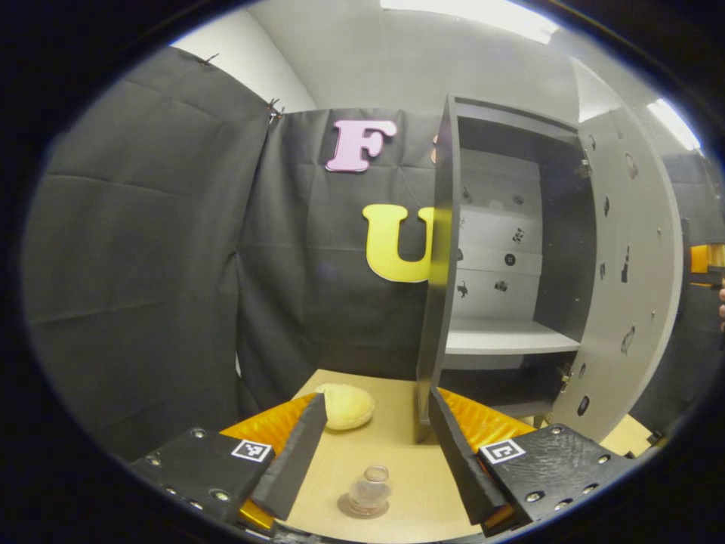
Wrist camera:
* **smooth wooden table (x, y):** [397, 423]
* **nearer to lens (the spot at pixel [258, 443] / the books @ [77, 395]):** Books not visible
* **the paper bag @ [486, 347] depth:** Not in this picture
